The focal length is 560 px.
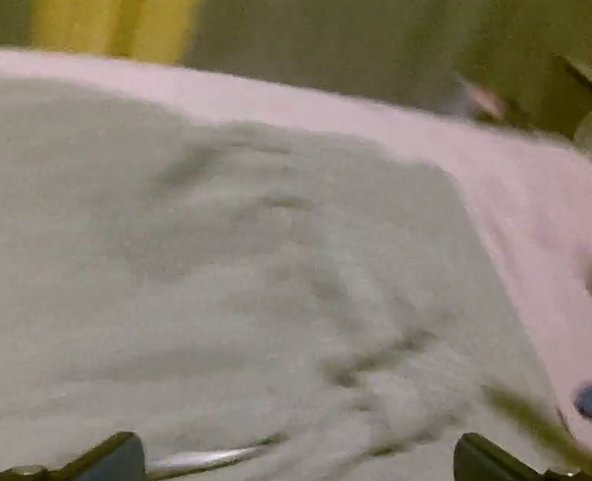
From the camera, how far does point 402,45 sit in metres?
1.183

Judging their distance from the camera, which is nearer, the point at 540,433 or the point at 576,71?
the point at 540,433

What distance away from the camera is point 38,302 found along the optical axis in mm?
210

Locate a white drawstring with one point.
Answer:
[203,459]

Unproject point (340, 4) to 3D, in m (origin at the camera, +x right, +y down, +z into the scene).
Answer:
(0.093, -0.498, 1.092)

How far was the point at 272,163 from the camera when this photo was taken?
0.286 meters

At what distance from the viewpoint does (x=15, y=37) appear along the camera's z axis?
37.70 inches

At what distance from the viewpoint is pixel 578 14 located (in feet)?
3.962

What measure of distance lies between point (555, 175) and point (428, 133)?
0.511 feet

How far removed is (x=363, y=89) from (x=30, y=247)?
110.0cm

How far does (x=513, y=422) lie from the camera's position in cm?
25.5

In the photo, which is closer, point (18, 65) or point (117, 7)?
point (18, 65)

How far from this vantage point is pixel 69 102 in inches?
10.85

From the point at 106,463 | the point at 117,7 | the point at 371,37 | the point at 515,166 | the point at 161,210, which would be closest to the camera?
the point at 106,463

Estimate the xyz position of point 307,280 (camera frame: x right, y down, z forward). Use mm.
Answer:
(5, 18, 255)

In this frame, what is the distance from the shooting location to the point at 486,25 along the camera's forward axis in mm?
1189

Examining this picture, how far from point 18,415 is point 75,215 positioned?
0.314ft

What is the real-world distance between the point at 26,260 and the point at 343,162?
185 mm
